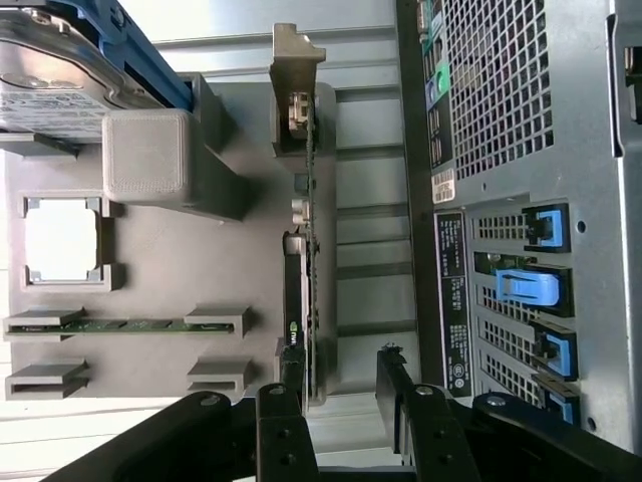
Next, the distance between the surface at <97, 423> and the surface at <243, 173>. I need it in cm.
20.0 centimeters.
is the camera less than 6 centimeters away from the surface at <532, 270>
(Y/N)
N.
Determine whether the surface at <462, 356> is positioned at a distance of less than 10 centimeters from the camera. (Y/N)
N.
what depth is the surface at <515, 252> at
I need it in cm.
19.3 centimeters.
